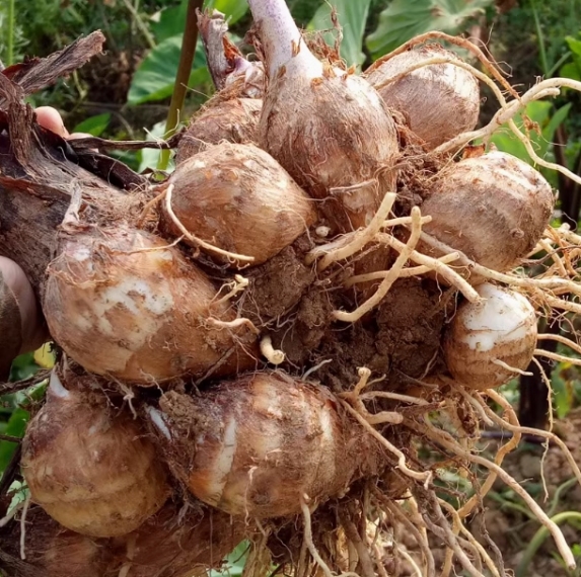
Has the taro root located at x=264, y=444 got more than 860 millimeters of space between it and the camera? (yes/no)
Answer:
no
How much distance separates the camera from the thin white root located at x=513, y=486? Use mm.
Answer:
495
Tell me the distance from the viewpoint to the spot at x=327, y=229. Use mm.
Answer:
485
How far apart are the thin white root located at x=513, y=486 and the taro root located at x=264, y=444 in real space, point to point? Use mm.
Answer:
118
